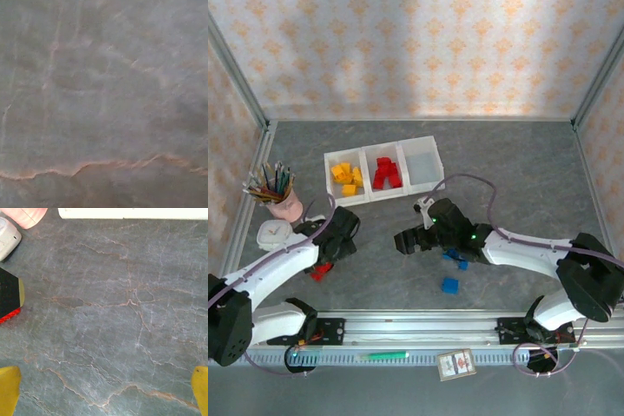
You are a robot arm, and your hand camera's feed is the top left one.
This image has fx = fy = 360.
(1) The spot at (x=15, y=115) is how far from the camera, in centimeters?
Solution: The camera is 14.5 cm from the spot at (x=15, y=115).
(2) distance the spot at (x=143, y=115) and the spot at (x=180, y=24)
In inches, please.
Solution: About 1.4 in.
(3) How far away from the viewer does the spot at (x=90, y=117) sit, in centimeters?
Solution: It's roughly 13.8 cm from the lens.
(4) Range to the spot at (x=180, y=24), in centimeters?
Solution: Estimated at 13.3 cm.
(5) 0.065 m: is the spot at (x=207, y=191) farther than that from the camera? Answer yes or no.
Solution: Yes.
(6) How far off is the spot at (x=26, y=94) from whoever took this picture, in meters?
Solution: Somewhere near 0.144 m.
